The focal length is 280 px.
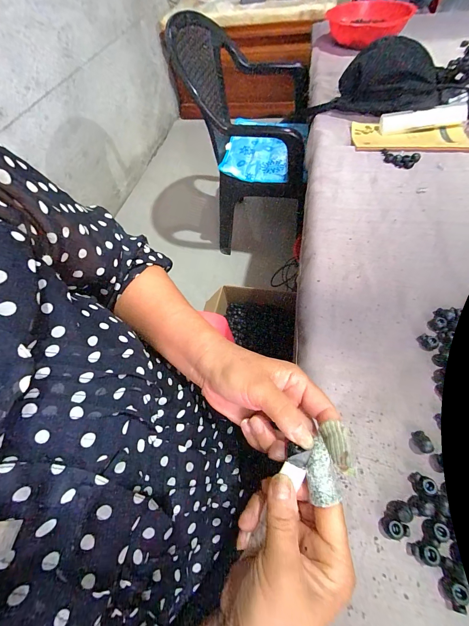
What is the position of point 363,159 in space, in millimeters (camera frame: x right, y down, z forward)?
(248, -293, 536)

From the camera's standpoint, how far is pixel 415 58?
22.71 inches

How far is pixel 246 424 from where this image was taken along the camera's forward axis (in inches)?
9.72

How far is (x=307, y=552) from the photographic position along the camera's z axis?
0.653 feet

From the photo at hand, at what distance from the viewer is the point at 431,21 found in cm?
102.8

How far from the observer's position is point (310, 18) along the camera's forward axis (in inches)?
54.32

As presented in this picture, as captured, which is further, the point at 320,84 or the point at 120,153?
the point at 120,153

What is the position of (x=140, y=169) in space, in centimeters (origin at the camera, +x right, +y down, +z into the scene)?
(-54.1, -82.3, 160.8)

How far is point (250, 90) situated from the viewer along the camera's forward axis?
3.249 feet

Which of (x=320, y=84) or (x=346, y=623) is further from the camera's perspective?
(x=320, y=84)

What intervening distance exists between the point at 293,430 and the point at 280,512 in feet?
0.176

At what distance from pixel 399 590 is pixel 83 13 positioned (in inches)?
70.72

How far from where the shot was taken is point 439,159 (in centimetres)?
51.6

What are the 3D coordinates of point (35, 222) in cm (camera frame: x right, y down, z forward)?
(-13.4, -6.1, 18.8)

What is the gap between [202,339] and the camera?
27.2 cm

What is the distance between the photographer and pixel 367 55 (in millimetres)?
601

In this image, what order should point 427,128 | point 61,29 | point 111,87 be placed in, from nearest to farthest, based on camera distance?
point 427,128
point 61,29
point 111,87

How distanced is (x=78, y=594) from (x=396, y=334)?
361 mm

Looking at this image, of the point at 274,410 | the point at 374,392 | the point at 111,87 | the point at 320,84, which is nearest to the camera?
the point at 274,410

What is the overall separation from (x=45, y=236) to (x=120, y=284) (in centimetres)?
11.1

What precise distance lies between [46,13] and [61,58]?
113 mm

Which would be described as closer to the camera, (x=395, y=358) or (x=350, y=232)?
(x=395, y=358)

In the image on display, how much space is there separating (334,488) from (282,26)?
2025mm
